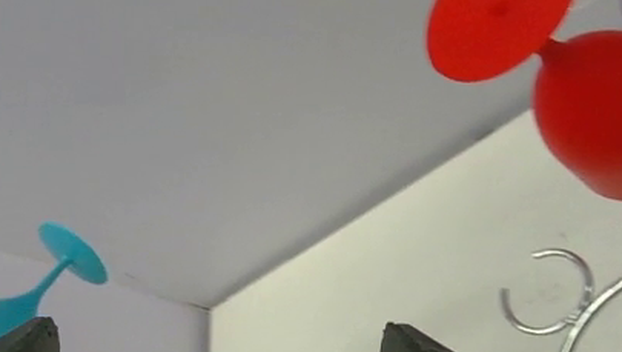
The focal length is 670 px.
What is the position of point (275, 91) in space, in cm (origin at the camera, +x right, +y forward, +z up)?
(-3.9, 71.5, 8.7)

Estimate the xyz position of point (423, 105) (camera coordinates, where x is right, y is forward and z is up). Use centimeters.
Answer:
(11.8, 75.0, 7.4)

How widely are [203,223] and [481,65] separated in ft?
2.115

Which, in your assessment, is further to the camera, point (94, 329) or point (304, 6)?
point (94, 329)

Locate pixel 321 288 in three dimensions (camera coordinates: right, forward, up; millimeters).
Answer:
(13, 902, -152)

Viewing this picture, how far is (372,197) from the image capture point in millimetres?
883

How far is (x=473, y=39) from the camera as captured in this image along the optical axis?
32.1 cm

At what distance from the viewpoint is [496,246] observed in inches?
27.73

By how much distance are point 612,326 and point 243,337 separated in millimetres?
570

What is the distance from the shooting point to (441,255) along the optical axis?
0.756 metres

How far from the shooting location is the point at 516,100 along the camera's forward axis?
753 millimetres

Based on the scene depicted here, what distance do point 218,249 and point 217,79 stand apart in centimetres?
34.1

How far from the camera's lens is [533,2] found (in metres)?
0.305

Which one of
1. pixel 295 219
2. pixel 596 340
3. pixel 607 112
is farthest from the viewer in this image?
pixel 295 219

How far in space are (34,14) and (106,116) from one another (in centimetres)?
14.6

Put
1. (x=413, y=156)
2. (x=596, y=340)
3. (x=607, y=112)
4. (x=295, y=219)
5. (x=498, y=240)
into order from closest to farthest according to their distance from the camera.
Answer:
1. (x=607, y=112)
2. (x=596, y=340)
3. (x=498, y=240)
4. (x=413, y=156)
5. (x=295, y=219)

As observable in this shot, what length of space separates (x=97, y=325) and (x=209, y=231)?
238 mm

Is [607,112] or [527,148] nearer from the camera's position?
[607,112]

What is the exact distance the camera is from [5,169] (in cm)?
77.8

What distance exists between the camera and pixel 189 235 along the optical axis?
928mm

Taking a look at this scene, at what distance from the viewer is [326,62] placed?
27.14 inches

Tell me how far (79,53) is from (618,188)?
0.491 meters
